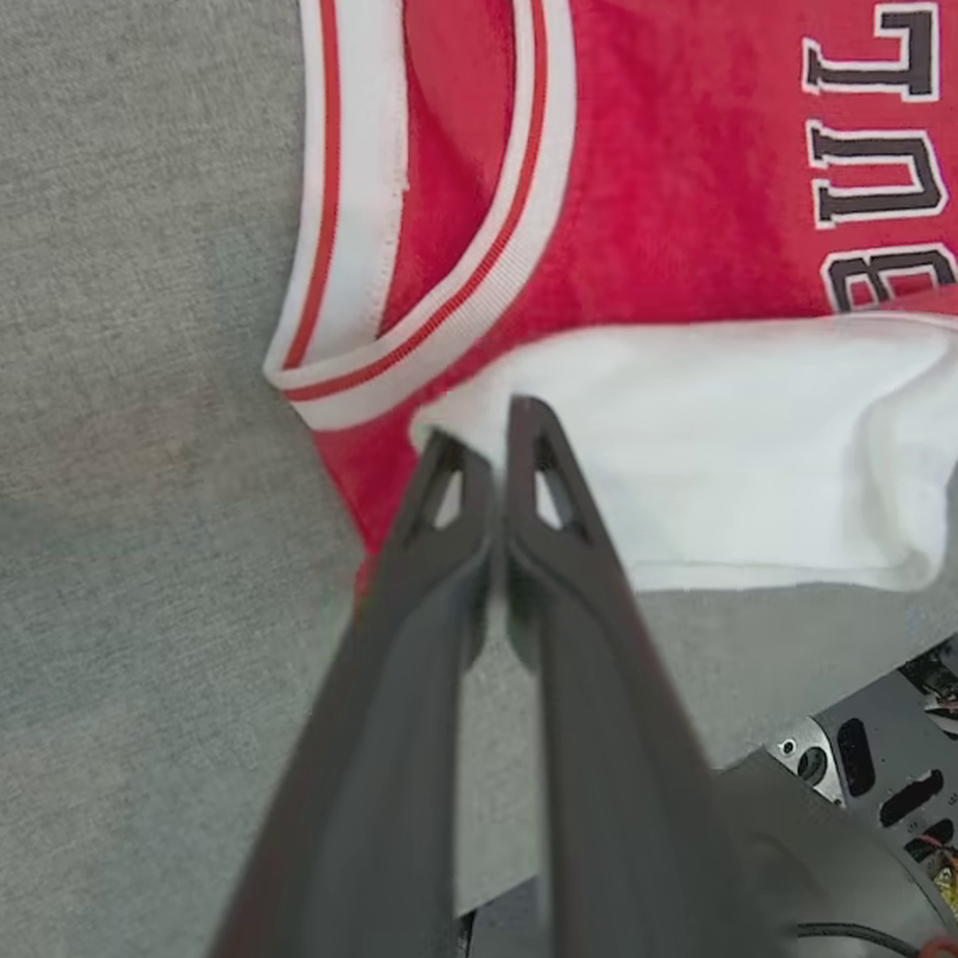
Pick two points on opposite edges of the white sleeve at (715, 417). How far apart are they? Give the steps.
Real size ≈ 5.0 cm
Endpoints: (715, 324), (715, 587)
Size in pixels = 587 - 324 = 263 px
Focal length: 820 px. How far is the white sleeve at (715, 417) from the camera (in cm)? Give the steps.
Depth = focal length × real size / size in pixels = 820 × 5.0 / 263 = 15.6 cm
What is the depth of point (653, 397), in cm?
15.0
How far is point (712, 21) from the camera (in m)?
0.213
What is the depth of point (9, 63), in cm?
16.3
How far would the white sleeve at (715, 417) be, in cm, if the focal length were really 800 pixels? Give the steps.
Depth = focal length × real size / size in pixels = 800 × 5.0 / 263 = 15.2 cm
